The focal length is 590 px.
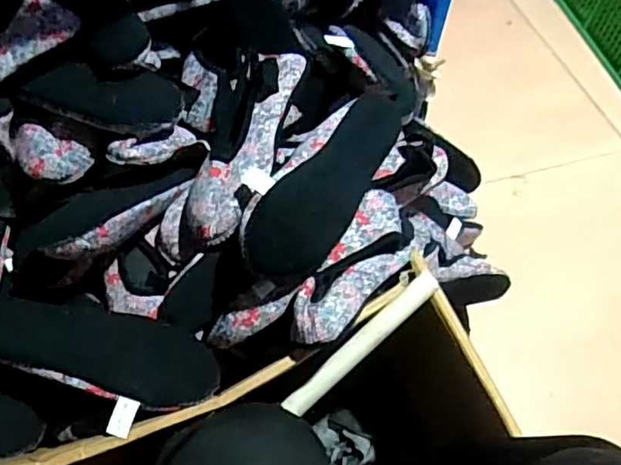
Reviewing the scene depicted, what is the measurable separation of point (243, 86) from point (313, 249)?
0.739ft

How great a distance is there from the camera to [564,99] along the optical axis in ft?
4.430

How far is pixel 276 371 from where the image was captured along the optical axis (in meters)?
0.606

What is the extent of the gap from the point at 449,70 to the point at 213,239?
0.932 metres

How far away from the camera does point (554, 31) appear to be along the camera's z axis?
1.499 metres

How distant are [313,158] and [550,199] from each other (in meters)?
0.664

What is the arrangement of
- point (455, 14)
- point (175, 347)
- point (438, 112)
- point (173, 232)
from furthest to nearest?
point (455, 14) > point (438, 112) > point (173, 232) > point (175, 347)

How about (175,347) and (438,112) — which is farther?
(438,112)

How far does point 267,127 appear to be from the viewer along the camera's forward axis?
670 millimetres

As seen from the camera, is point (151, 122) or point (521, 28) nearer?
point (151, 122)

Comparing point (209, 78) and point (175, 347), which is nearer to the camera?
point (175, 347)

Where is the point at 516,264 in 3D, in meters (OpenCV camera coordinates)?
(0.366, 0.057, 1.062)

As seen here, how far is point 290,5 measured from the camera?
0.846m

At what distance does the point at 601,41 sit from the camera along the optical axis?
146.4 cm

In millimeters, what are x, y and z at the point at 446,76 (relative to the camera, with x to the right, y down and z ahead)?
(309, -355, 1361)

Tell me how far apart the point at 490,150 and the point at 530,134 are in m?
0.111

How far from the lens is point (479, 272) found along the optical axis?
802 millimetres

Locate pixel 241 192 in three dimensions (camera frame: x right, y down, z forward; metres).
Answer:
(-0.074, -0.043, 0.637)

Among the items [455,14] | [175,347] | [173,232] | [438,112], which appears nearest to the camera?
[175,347]

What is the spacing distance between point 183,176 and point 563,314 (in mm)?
685

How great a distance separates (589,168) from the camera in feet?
3.941

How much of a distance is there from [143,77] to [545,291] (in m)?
0.739

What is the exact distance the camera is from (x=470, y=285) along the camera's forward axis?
2.686 feet
